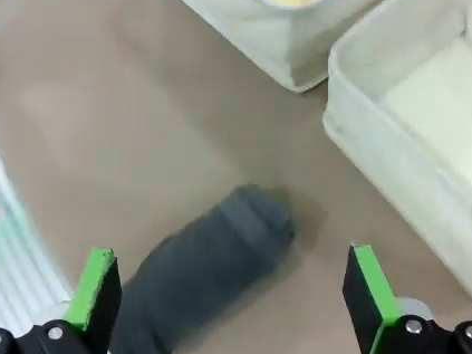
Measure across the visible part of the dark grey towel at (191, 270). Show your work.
Actual size ≈ 7.6 cm
Edge pixels: (166, 239), (223, 309)
Apparent size = √((223 - 166)² + (309 - 239)²) = 90 px
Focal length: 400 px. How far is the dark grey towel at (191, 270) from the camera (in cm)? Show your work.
Distance from the camera = focal length · actual size / apparent size = 400 · 7.6 / 90 = 33.8 cm
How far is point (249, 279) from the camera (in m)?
0.323
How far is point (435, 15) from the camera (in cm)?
36.2
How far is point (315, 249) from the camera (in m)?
0.376
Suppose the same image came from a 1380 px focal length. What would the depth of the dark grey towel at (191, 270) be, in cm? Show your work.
Distance from the camera = focal length · actual size / apparent size = 1380 · 7.6 / 90 = 116.5 cm
